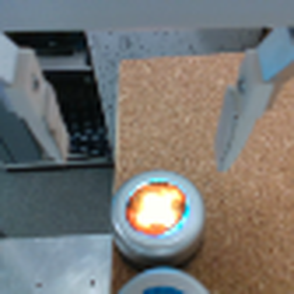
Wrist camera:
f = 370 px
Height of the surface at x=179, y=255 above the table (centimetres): 2.9
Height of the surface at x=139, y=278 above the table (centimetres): 4.2
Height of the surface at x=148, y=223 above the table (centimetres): 4.2
